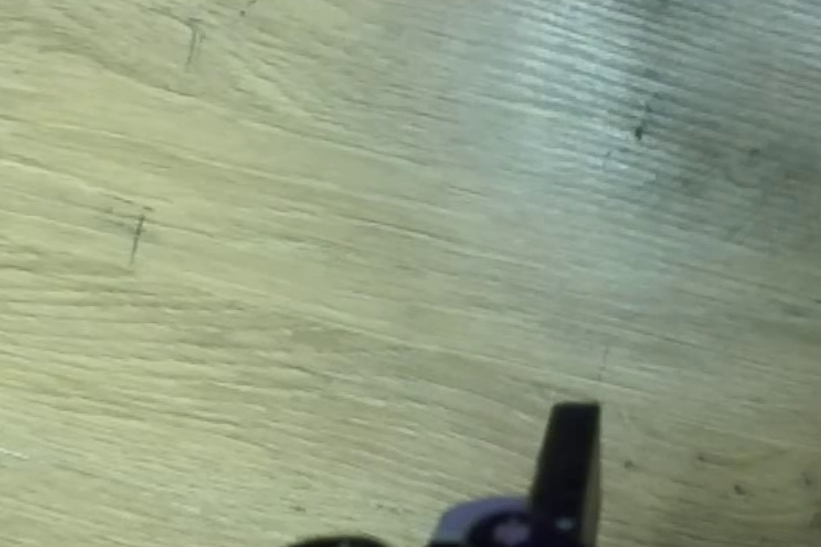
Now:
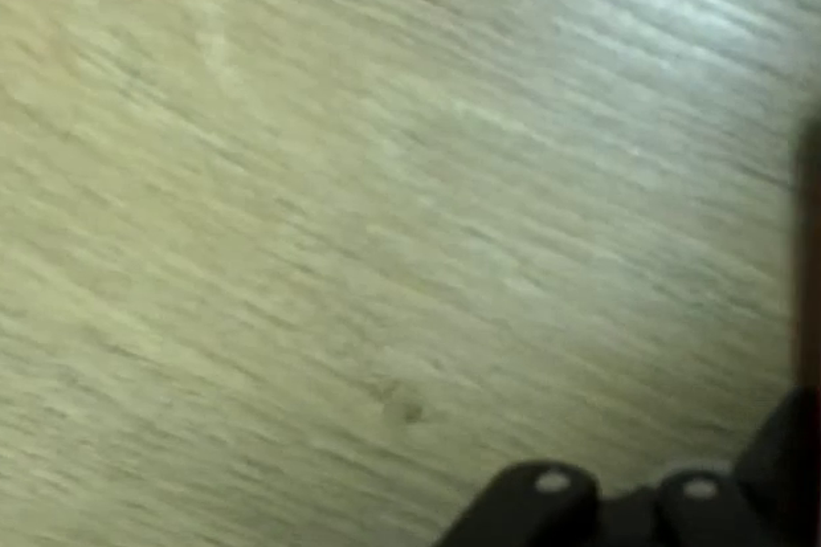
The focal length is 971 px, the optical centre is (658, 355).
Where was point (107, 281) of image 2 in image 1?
out of view
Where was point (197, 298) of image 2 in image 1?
out of view
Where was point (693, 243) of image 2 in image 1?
out of view
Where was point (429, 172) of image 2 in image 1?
out of view
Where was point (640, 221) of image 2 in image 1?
out of view
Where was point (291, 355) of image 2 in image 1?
out of view
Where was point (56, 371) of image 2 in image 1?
out of view
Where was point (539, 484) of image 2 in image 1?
on the gripper
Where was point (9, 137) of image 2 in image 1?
out of view
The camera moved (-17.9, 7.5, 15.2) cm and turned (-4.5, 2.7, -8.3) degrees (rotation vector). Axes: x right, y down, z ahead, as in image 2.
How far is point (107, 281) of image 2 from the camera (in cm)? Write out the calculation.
Same point in image 1: out of view, so can't triangulate
Depth by eye ≈ 16.4 cm
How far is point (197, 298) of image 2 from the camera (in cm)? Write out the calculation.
Same point in image 1: out of view, so can't triangulate
Depth by eye ≈ 16.5 cm
